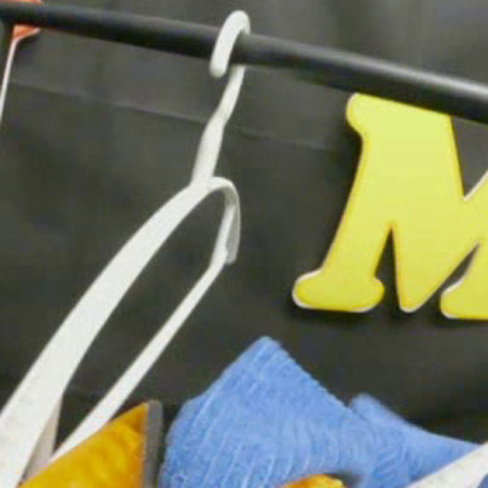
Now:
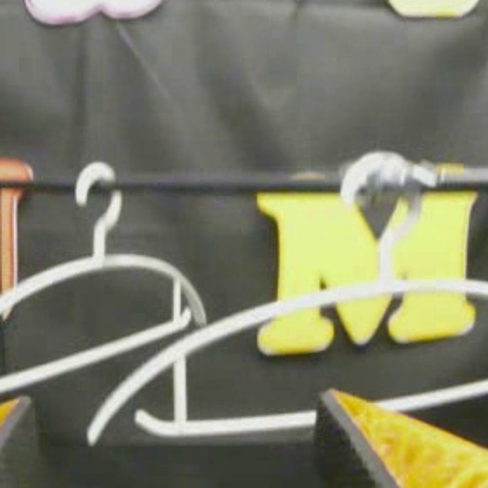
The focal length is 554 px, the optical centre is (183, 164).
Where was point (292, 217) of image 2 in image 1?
[380, 141]
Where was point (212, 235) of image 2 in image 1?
[278, 142]
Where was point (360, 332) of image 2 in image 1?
[410, 298]
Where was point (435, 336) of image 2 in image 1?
[481, 318]
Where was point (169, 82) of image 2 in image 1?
out of view
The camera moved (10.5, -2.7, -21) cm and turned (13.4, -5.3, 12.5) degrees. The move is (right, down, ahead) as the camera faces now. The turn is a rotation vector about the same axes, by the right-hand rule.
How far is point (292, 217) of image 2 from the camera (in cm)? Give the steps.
Same point in image 1: (380, 141)
Lens distortion: too large to triangulate
Estimated depth: about 72.3 cm
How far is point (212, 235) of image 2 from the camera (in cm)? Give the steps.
Same point in image 1: (278, 142)
Lens distortion: too large to triangulate
Estimated depth: about 73.4 cm
